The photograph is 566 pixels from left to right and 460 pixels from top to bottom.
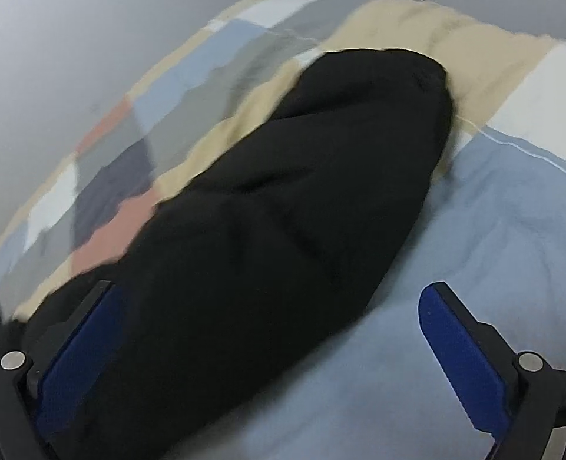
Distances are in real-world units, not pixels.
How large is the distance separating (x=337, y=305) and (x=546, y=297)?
0.373 feet

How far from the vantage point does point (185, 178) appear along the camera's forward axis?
366 mm

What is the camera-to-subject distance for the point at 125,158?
0.50 meters

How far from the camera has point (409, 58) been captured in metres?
0.23

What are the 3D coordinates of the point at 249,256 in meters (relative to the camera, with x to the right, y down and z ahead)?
(-0.018, 0.014, 0.192)

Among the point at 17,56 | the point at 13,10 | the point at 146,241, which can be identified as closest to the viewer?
the point at 146,241

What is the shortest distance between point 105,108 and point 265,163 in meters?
1.64

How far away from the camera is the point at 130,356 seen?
0.607 feet

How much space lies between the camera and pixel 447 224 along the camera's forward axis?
0.20m

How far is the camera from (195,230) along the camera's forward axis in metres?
0.20

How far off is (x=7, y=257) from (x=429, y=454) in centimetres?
83.6

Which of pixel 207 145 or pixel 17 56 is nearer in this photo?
pixel 207 145

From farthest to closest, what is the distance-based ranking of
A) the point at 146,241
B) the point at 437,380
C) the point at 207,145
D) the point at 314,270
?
1. the point at 207,145
2. the point at 146,241
3. the point at 314,270
4. the point at 437,380

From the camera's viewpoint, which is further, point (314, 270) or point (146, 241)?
point (146, 241)

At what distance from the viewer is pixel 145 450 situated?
7.19 inches

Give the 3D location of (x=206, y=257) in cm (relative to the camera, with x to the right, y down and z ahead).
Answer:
(-4.2, 1.6, 19.6)

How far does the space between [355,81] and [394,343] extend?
0.569 feet

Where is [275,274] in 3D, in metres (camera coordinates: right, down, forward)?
(-0.004, 0.024, 0.190)

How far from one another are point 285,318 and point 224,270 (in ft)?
0.14

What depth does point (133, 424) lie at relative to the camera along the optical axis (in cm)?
17.9

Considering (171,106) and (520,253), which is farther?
(171,106)

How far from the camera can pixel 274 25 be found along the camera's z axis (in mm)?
466

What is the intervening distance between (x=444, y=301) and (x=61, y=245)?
1.741 feet
